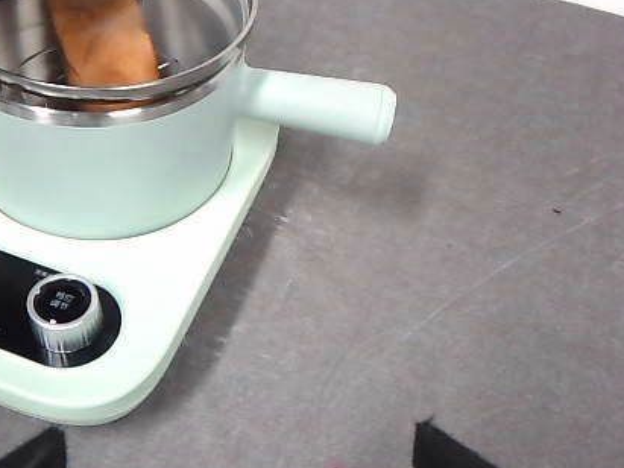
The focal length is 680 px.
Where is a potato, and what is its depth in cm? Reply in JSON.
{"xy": [102, 35], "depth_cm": 33.6}
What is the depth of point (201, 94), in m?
0.32
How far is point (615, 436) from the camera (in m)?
0.38
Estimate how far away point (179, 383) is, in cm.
38.0
